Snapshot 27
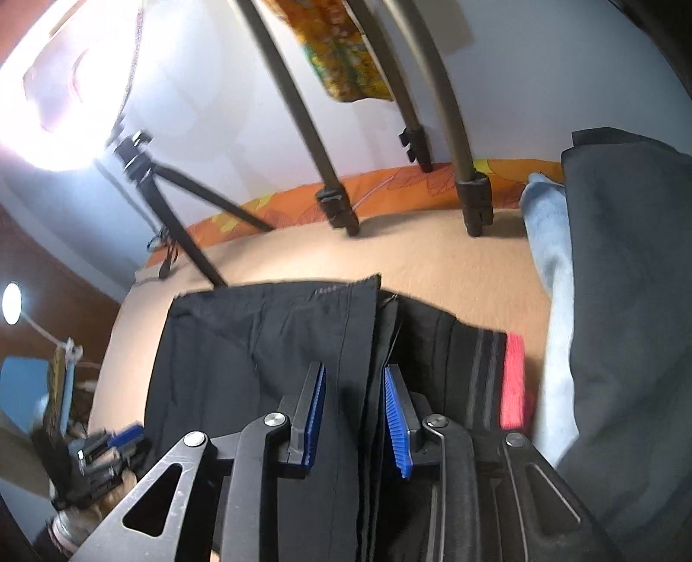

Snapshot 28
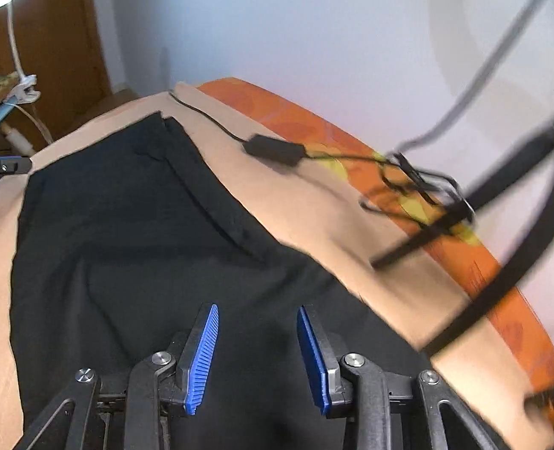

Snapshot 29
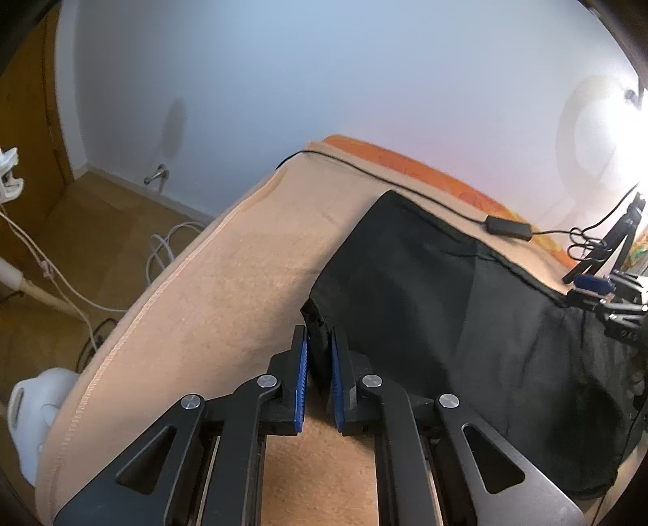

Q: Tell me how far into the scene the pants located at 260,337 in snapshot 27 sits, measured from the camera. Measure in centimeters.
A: 19.4 cm
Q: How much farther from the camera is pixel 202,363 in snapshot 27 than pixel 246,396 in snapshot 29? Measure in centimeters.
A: 13.7 cm
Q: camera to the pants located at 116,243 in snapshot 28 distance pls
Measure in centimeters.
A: 17.5 cm
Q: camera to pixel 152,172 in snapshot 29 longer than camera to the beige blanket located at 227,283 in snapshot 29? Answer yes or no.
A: yes
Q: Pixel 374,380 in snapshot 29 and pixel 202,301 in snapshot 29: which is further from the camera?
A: pixel 202,301 in snapshot 29
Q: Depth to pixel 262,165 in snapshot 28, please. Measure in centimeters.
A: 26.7 cm
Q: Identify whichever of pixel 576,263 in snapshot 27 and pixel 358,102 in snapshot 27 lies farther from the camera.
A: pixel 358,102 in snapshot 27
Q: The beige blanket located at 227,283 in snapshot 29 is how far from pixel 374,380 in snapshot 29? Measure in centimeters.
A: 10.8 cm
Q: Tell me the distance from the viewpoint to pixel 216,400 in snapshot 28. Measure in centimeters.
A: 11.5 cm
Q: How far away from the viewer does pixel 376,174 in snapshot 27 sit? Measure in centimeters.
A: 27.6 cm
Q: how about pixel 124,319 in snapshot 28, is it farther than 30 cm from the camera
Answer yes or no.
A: no
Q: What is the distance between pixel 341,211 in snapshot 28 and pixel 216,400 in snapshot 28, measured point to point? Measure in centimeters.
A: 18.3 cm
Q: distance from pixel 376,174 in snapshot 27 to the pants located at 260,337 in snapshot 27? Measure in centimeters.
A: 21.1 cm
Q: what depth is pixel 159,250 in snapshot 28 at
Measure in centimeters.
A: 17.5 cm
